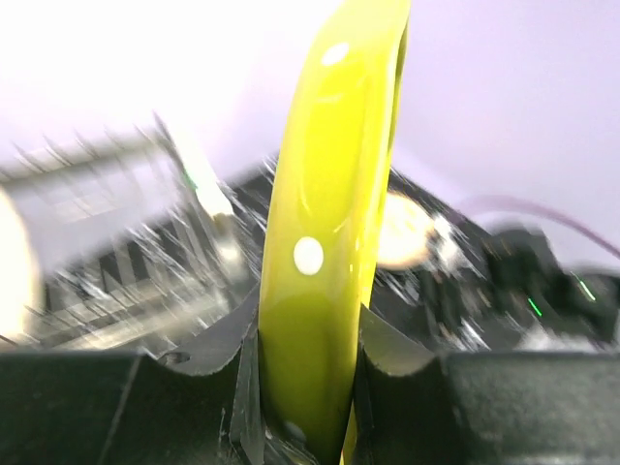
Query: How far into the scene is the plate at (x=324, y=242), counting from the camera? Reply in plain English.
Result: I'd say 3.3 inches.
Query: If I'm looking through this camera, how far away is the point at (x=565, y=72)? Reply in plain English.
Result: It's 24.1 inches away.
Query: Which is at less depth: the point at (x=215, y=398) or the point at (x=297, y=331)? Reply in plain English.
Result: Pretty sure it's the point at (x=215, y=398).
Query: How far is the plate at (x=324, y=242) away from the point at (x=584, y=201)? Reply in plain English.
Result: About 30.8 inches, straight-line.
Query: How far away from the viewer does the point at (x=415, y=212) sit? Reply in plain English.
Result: Estimated at 33.4 inches.
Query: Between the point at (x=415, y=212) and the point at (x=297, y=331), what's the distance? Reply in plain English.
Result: approx 31.5 inches
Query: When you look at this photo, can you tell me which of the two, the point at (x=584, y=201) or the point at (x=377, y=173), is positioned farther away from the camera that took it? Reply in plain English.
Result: That would be the point at (x=584, y=201).
